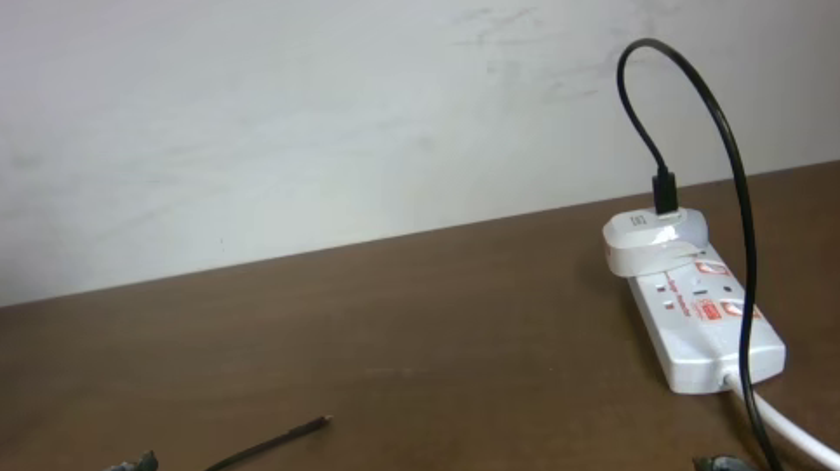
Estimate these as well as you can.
With the gripper opened to 7 cm, will the white adapter near column 653, row 242 fit between the fingers? (yes/no)
Yes
What is the longest dimension of the white adapter near column 653, row 242 (centimeters)? Reply in plain English.
The longest side of the white adapter near column 653, row 242 is approximately 7.1 cm.
What depth would a depth sensor at the camera report for the white adapter near column 653, row 242 (centimeters)? Reply in plain English.
The white adapter near column 653, row 242 is at a depth of 39.4 cm.
